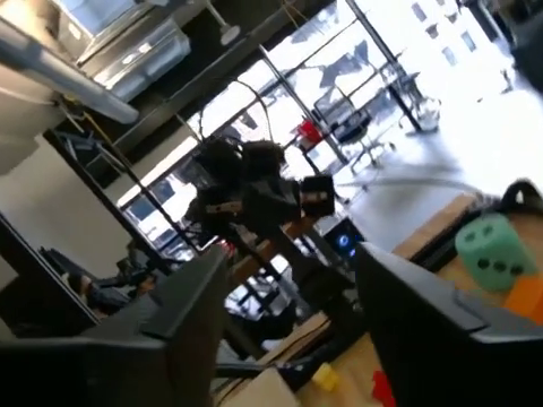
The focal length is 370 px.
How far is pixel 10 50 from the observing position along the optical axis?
225.9 cm

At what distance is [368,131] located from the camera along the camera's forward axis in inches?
182.64

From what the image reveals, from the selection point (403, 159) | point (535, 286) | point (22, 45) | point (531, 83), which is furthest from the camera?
point (403, 159)

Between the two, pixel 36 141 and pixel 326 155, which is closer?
pixel 36 141

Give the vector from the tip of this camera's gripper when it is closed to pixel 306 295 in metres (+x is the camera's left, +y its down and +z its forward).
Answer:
(-0.053, 0.145, 0.551)

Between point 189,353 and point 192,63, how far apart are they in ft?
15.92

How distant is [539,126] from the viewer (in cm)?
299.5

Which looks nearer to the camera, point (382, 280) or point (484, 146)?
point (382, 280)

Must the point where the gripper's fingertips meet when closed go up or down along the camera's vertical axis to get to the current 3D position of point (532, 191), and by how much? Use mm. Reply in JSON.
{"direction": "up", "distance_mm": 40}

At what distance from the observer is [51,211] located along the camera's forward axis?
3455mm

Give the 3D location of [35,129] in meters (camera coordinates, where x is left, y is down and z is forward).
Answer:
(2.414, -0.758, 3.715)

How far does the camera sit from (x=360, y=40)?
4.54m

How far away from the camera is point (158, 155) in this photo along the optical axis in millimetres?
4534

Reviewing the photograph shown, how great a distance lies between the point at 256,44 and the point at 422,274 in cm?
484.7

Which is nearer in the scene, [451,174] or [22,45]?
[22,45]

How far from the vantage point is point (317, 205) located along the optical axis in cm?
52.0

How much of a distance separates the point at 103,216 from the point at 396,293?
12.370ft

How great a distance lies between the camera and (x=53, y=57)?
268.1 centimetres

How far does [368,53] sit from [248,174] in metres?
4.60

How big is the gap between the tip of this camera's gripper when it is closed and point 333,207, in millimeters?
418

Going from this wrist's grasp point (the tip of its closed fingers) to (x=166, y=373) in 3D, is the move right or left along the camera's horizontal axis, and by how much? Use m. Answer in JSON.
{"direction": "left", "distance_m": 0.025}

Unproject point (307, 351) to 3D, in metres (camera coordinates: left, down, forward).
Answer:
(-0.070, 0.290, 0.730)

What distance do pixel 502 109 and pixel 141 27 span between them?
3.74 metres

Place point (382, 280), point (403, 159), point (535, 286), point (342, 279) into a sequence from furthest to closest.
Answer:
point (403, 159), point (342, 279), point (535, 286), point (382, 280)

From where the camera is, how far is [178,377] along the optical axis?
0.210 feet

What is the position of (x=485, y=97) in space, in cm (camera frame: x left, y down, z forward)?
(-252.2, -124.4, 436.4)

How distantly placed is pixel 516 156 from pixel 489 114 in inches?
51.26
